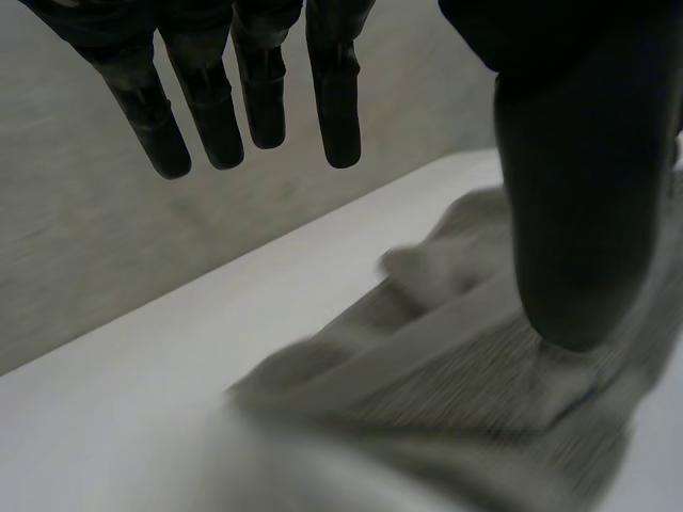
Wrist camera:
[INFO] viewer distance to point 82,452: 339 mm
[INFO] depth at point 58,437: 365 mm
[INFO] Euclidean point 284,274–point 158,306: 182 mm
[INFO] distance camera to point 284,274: 575 mm
